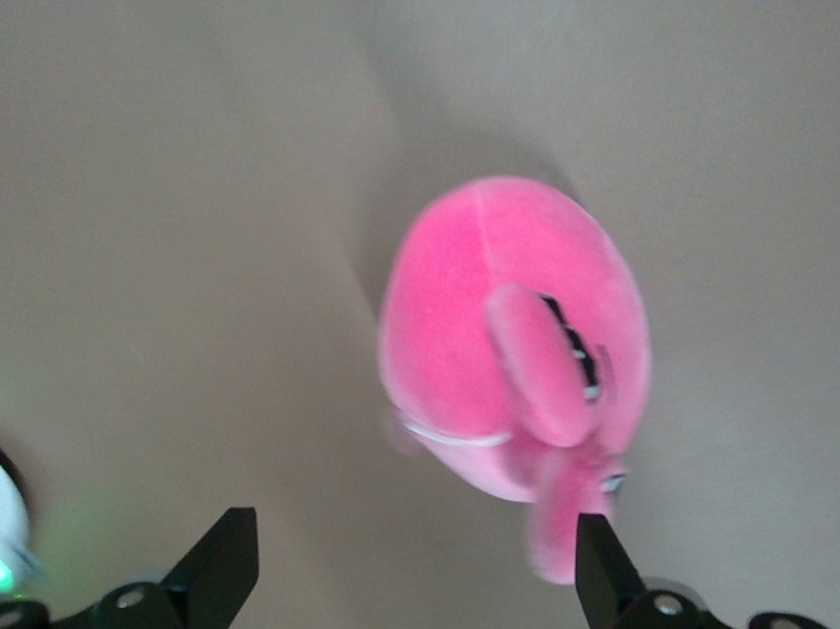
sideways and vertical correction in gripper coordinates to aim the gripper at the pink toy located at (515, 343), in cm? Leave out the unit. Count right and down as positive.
(3, -6)
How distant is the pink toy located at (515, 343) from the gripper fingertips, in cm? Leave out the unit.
7
